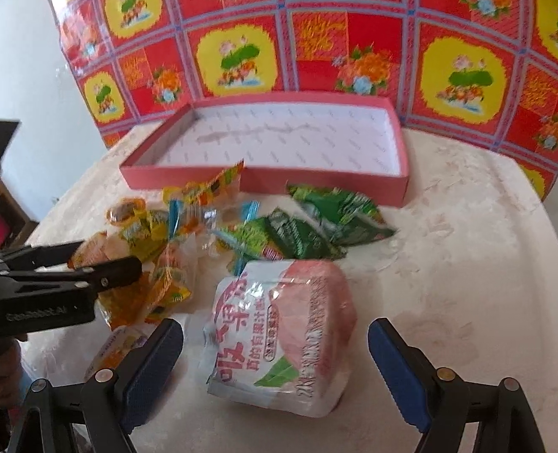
Operator: How far back from the lens is pixel (x=156, y=126)? Report lengths in m.
Robot: ~0.385 meters
Operator: Let me check the distance from pixel (x=310, y=284) to pixel (x=194, y=409). Report lengths in m.
Robot: ~0.095 meters
Operator: Could you estimate how far pixel (x=440, y=246) is from the camera? Report lengths in m.
Robot: ~0.163 meters
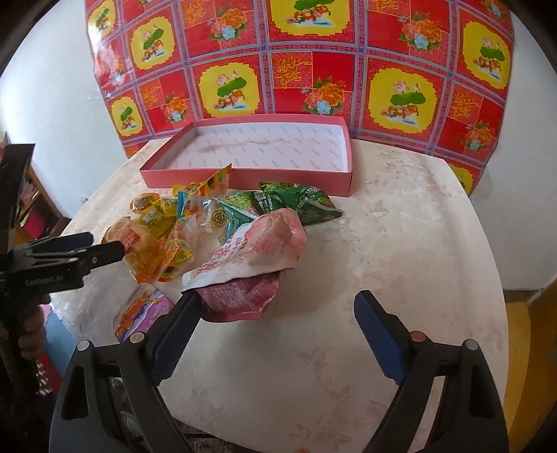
Operator: How far back from the lens is pixel (x=109, y=147)? Report lengths in m.
Robot: ~0.466 meters
Operator: Let me check the distance from pixel (x=120, y=173) to pixel (x=190, y=124). Report lengths in m.
Robot: ~0.166 meters
Operator: Could you estimate how far pixel (x=160, y=171) is from the camera? Report lengths in m.
Robot: ~0.239 meters
